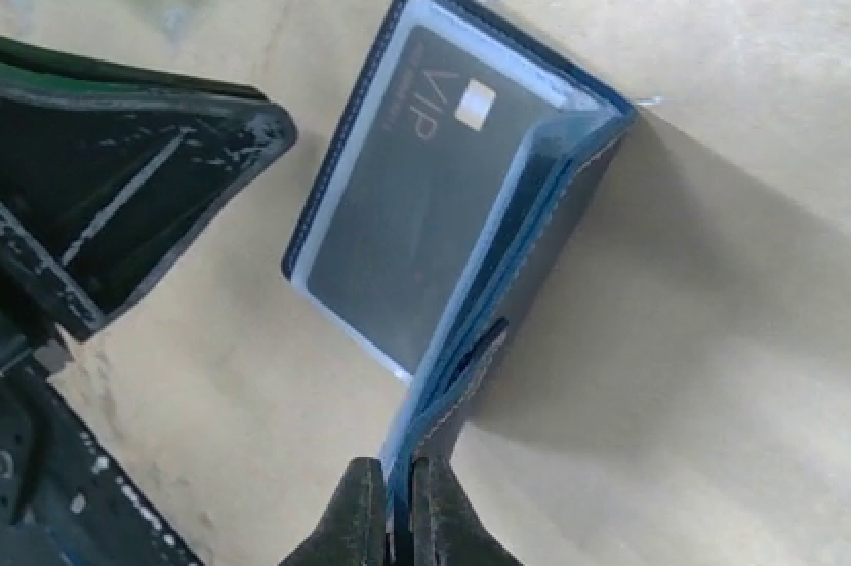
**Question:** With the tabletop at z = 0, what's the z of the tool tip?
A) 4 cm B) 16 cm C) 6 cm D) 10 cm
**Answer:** D) 10 cm

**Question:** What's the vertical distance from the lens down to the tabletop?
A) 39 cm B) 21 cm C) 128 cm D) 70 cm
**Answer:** B) 21 cm

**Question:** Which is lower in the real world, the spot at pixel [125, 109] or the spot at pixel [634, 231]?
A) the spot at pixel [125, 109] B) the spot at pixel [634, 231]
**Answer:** B) the spot at pixel [634, 231]

